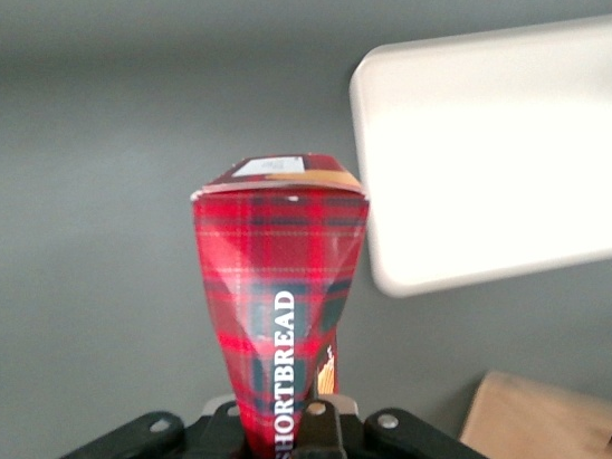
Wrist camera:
### Taking the box near (x=278, y=295) as the closer one, how much farther is the spot at pixel (x=324, y=375), in millimeters? Digits only.
71

### the depth at the cream-white tray near (x=514, y=150), in millimeters? Digits only.
491

### What's the z-distance of the spot at pixel (x=586, y=179) from the camera, in millimeters? Digits only.
506

### Distance between the cream-white tray near (x=514, y=150) and the box near (x=278, y=295) please
Use millimeters. Digits only.
480

### Work out how far the spot at pixel (x=73, y=414) is from the camera's viewpoint. Use millimeters. Digits only.
479

### So is the spot at pixel (x=323, y=66) further from the camera than 300 mm, would you say? Yes or no?
Yes

### Give me the depth of the spot at pixel (x=466, y=31). Use millimeters. Digits only.
466

